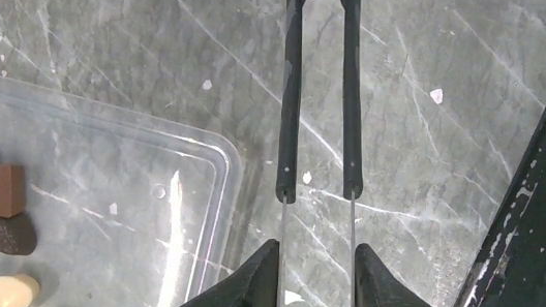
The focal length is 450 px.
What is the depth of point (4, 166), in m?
0.300
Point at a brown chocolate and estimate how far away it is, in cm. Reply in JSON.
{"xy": [2, 178], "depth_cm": 30.0}
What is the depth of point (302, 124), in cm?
31.2
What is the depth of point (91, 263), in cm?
32.5
